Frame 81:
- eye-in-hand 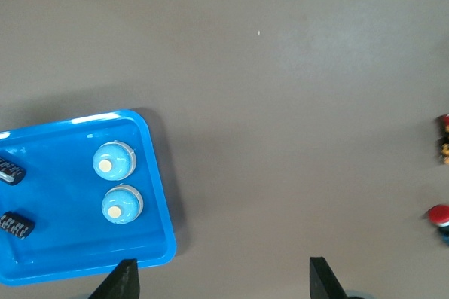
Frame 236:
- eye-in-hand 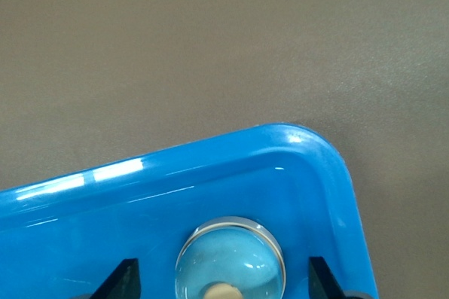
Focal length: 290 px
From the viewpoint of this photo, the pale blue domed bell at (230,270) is 14.4 centimetres away.
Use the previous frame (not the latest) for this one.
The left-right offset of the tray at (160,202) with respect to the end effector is 11.8 centimetres to the left.
